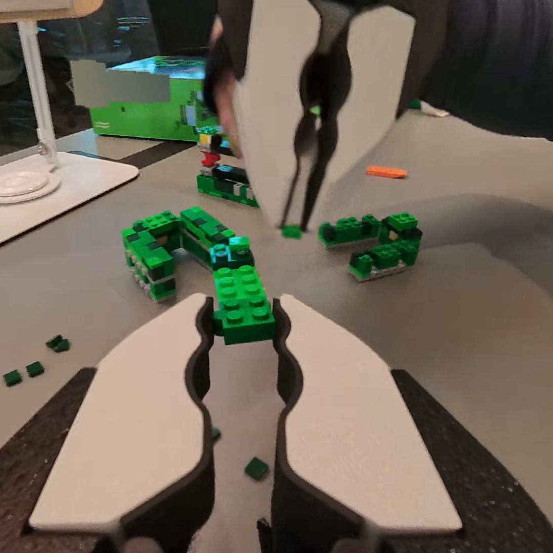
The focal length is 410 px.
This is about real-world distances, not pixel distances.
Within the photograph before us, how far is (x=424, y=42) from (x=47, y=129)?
0.436m

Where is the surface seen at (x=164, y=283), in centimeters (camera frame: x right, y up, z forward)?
(-7.8, -0.8, 27.3)

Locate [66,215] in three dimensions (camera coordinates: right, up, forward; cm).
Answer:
(-20.5, 5.5, 38.9)

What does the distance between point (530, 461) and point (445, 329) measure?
0.094m

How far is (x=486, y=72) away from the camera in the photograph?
11.73 inches

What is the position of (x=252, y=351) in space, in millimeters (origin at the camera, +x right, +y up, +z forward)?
(-15, -48, 241)

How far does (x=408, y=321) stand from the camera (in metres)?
0.271

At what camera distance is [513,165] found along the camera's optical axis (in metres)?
0.531

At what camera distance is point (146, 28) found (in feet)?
11.998

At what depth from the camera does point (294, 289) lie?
298 mm

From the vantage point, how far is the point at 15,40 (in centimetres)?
281.5

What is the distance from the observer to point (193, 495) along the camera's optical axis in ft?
0.212

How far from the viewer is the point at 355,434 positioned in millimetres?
76

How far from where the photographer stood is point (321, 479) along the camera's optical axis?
6.6cm
